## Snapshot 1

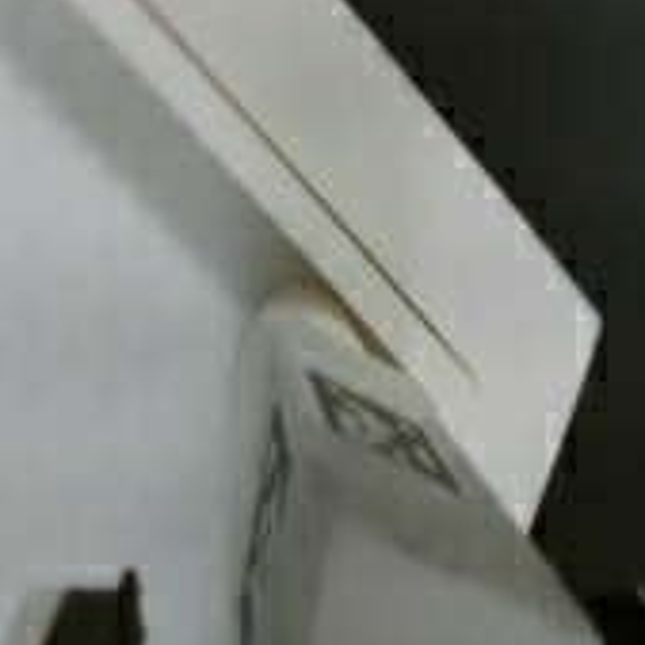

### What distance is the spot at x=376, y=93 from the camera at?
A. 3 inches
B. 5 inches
B.

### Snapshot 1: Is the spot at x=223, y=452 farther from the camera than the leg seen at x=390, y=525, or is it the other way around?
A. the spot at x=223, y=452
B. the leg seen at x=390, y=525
A.

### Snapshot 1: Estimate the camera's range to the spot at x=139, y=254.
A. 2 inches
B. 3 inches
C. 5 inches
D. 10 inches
C.

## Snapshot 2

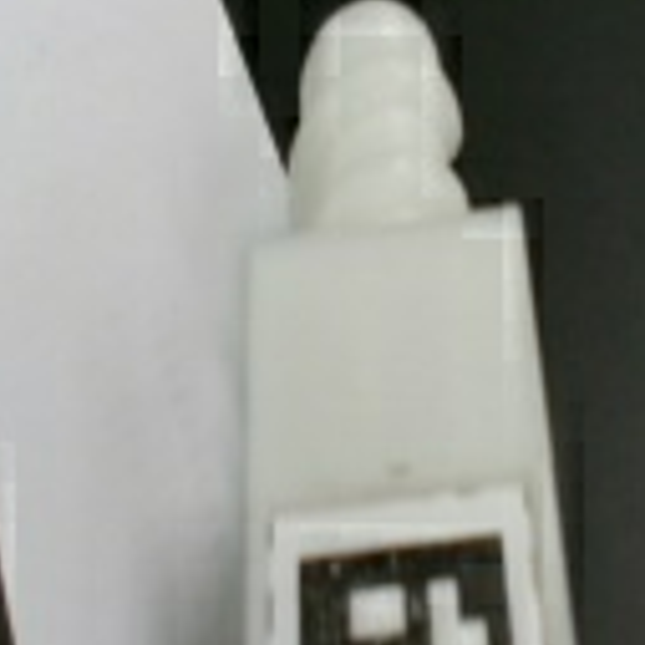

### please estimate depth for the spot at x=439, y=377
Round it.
3 inches

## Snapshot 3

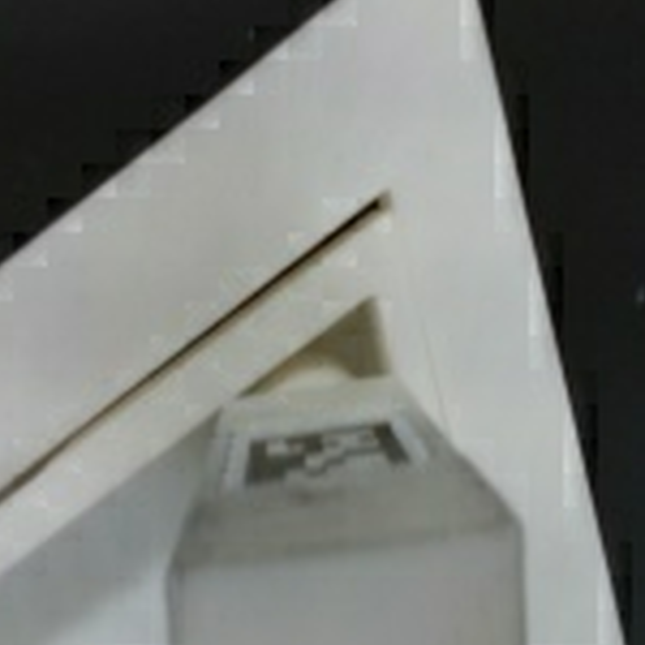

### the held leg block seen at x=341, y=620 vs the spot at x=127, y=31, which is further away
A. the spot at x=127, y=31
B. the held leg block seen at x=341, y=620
A.

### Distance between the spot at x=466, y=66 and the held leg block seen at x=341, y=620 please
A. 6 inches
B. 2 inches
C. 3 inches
C.

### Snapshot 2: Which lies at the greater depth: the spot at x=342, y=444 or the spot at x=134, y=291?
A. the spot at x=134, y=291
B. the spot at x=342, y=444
A.

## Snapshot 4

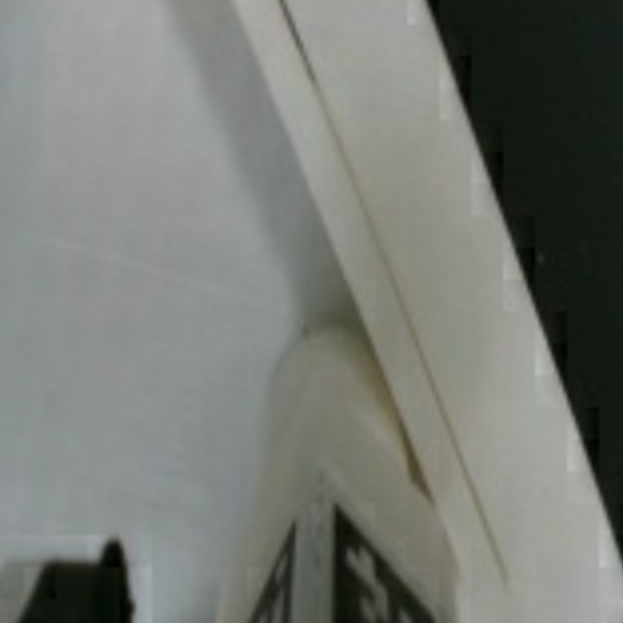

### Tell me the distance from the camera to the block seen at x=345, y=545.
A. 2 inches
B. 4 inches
B.

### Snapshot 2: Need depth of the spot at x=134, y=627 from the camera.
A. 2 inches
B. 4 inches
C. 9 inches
B.

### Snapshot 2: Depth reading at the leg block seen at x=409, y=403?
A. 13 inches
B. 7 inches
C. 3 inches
C.

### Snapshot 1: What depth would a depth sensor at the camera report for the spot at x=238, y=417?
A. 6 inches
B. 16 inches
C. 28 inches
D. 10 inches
A.

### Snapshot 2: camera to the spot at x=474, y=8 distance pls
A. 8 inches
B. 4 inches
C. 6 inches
C.

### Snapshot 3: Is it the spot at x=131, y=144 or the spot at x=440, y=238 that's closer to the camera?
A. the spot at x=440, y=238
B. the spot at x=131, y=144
A.

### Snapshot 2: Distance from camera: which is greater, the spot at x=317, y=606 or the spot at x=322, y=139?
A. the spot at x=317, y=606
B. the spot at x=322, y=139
B.

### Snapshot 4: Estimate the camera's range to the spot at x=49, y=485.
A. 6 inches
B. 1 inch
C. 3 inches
A.

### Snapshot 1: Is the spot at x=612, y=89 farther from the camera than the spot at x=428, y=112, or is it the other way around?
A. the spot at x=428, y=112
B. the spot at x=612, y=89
B.

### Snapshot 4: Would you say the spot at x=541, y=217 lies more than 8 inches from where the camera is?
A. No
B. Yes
A.

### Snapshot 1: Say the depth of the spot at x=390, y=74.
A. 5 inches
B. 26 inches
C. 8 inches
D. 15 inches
A.

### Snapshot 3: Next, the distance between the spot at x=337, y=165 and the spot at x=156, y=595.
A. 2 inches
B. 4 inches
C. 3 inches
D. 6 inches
C.

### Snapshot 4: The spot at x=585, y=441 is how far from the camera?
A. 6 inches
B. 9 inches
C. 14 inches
A.

